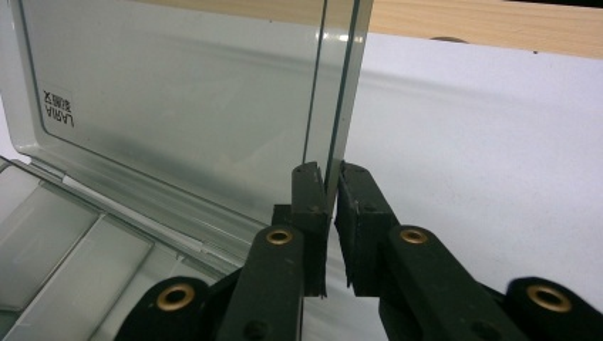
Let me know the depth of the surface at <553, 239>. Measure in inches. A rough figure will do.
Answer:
6 in
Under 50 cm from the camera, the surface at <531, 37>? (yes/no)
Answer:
Yes
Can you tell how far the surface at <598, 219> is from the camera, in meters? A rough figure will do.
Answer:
0.14 m
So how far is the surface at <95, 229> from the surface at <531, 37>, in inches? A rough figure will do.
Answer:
13 in
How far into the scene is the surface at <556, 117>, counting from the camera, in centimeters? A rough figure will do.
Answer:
17 cm
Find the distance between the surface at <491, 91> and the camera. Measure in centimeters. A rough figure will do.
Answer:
19 cm
